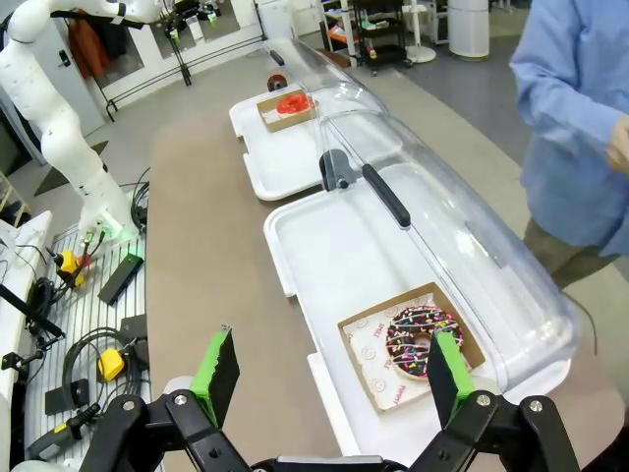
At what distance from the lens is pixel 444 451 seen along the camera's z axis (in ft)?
0.25

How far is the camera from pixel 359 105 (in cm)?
51.3

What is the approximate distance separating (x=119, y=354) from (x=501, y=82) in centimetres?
313.7

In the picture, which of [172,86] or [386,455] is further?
[172,86]

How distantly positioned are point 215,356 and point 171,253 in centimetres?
56.8

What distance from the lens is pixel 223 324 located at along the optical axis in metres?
0.52

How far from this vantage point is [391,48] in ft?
9.34

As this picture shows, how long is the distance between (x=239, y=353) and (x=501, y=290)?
1.174 feet

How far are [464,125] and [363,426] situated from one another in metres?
2.13

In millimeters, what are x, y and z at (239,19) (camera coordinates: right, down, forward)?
(-873, -2606, 3479)

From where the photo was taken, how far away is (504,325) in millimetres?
245

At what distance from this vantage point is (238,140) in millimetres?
845

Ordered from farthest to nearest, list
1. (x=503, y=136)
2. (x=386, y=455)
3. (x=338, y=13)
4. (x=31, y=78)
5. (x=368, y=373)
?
(x=338, y=13), (x=503, y=136), (x=31, y=78), (x=368, y=373), (x=386, y=455)

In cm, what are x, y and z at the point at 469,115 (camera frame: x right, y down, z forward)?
(107.5, -90.0, 221.1)

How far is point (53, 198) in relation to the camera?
2766 millimetres

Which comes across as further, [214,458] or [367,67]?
[367,67]

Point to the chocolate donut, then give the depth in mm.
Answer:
(422, 340), 399 mm

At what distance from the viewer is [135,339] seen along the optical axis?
26.89 inches
